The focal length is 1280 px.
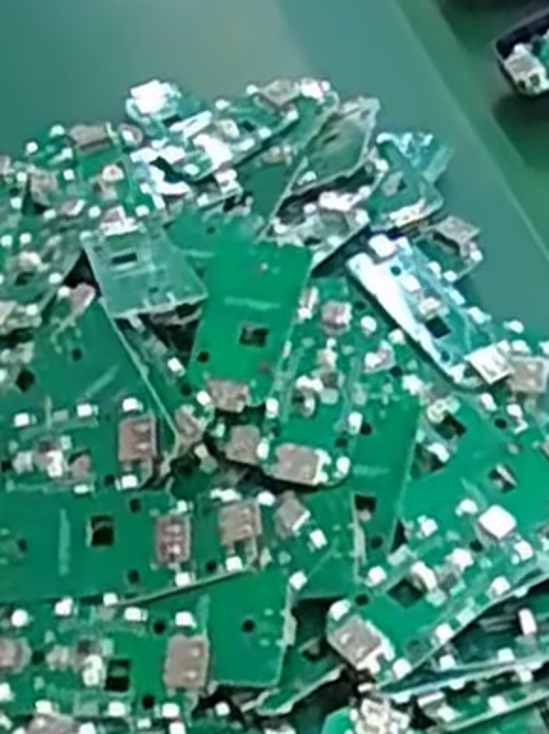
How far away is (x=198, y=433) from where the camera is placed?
39.7cm

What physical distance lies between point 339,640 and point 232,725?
3.7 centimetres

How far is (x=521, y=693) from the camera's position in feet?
1.132

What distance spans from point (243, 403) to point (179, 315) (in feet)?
0.125

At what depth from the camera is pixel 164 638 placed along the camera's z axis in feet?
1.195

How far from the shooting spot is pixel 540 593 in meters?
0.369

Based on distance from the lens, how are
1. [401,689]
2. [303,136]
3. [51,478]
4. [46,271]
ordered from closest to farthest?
[401,689] → [51,478] → [46,271] → [303,136]

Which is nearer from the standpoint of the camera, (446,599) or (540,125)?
(446,599)

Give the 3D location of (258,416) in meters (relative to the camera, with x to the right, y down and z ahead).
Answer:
(-0.005, 0.015, 0.399)

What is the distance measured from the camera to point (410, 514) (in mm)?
380

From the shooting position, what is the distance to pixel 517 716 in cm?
34.2

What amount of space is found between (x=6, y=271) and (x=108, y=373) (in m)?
0.079

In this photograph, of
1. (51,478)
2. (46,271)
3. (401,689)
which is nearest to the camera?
(401,689)

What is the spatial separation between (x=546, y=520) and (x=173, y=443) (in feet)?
0.376

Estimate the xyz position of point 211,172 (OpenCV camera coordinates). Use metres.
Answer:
(-0.024, -0.074, 0.481)

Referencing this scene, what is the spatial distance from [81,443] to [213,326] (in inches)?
2.25

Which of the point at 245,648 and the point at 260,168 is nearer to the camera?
the point at 245,648

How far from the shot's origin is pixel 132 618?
0.369 metres

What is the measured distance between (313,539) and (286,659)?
3.7 centimetres

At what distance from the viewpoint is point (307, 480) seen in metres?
0.385

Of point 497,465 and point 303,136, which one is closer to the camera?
point 497,465

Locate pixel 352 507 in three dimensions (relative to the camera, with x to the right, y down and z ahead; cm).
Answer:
(2.3, 4.1, 38.3)

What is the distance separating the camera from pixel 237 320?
0.413 m
